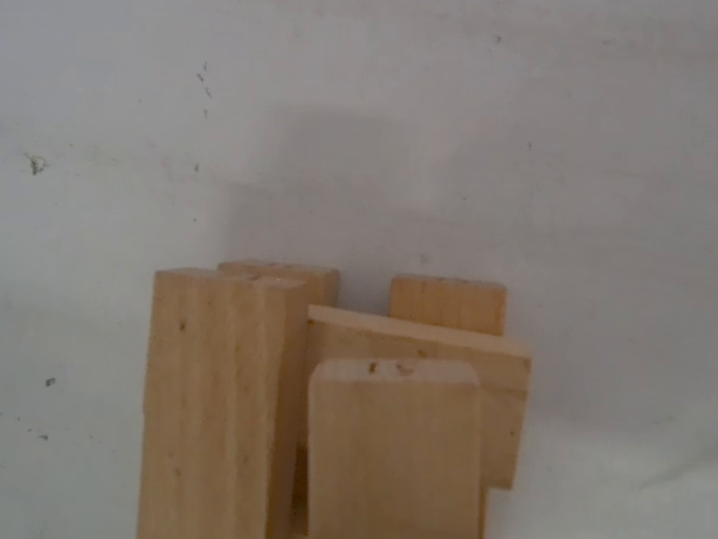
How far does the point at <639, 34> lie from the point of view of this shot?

The point at <639, 34> appears at a camera distance of 12.4 centimetres.

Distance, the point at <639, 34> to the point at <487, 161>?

Taking depth into account, the point at <639, 34> and the point at <487, 161> are 4.1 centimetres apart.

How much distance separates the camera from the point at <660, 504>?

The distance from the camera to the point at <660, 504> is 12.8 centimetres.

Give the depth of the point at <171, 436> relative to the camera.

The camera is separated from the point at <171, 436> by 10.4 centimetres.

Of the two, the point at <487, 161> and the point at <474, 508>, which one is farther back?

Of the point at <487, 161> and the point at <474, 508>, the one farther from the camera is the point at <487, 161>.

